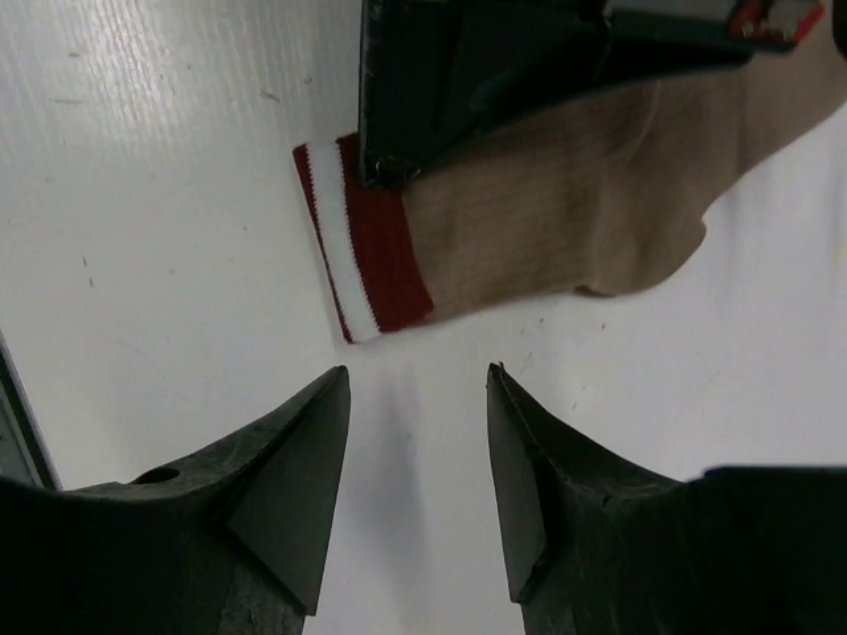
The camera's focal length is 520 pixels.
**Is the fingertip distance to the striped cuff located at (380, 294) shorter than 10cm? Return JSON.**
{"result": true}

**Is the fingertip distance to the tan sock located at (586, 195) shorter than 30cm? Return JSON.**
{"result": true}

